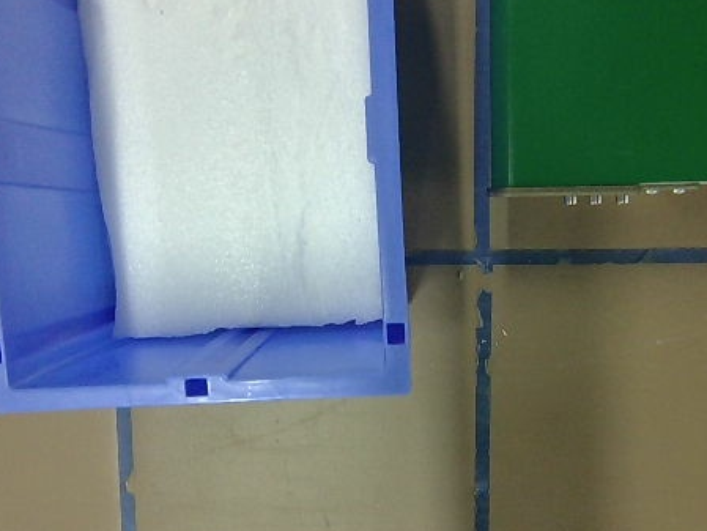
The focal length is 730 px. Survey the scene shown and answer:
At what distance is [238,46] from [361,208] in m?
0.117

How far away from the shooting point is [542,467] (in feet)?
1.559

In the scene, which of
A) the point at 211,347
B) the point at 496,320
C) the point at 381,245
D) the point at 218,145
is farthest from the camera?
the point at 496,320

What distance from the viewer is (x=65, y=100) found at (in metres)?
0.421

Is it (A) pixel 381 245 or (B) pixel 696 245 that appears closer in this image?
(A) pixel 381 245

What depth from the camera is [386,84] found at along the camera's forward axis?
1.070 ft

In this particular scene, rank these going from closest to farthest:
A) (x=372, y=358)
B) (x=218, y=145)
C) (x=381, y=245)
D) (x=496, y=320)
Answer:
(x=381, y=245), (x=372, y=358), (x=218, y=145), (x=496, y=320)

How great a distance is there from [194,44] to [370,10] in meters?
0.150

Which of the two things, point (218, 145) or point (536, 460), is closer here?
point (218, 145)

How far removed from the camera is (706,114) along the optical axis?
383mm

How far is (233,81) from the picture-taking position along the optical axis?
436 mm

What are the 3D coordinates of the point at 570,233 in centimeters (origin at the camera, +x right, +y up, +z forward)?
(13.9, 2.0, 46.2)

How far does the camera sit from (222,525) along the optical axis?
1.614 ft

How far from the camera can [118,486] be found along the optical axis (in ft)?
1.622

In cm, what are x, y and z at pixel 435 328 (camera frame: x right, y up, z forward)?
(5.3, -4.1, 47.2)

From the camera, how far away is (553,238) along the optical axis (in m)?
0.463

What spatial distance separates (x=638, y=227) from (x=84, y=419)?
0.384m

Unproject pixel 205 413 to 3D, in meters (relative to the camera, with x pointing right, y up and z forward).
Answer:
(-0.098, -0.098, 0.487)

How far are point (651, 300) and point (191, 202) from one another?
11.62 inches

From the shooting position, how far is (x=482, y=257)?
0.467 m

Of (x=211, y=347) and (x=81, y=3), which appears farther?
(x=81, y=3)

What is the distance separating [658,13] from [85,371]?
35.2 cm

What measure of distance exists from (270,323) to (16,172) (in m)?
0.159
